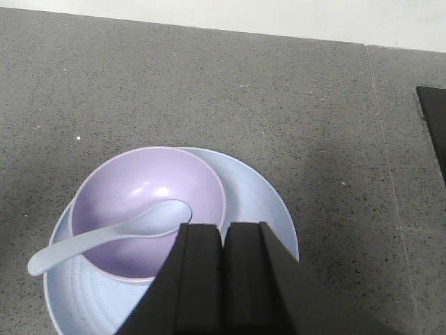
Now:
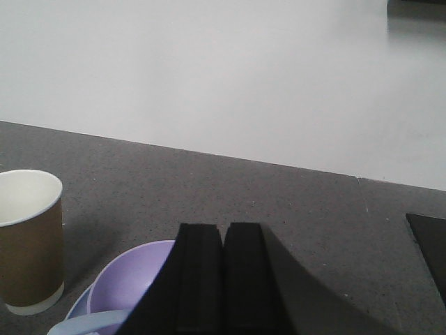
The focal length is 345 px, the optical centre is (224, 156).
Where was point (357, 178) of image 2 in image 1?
[365, 46]
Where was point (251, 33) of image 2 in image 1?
out of view
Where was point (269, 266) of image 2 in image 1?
on the gripper
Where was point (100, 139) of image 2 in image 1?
[64, 18]
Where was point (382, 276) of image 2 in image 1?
[383, 161]
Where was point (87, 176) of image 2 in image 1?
[56, 67]
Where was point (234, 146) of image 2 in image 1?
[223, 16]
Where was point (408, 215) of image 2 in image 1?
[418, 88]
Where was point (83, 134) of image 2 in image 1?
[44, 12]
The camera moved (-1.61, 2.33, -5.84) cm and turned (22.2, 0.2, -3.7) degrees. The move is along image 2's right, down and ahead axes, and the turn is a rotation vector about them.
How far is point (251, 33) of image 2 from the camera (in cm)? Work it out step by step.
Same point in image 1: out of view, so can't triangulate
Depth ≈ 58.7 cm
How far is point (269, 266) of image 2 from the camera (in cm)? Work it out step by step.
Same point in image 1: it moves with the camera, so can't triangulate
Depth ≈ 8.9 cm
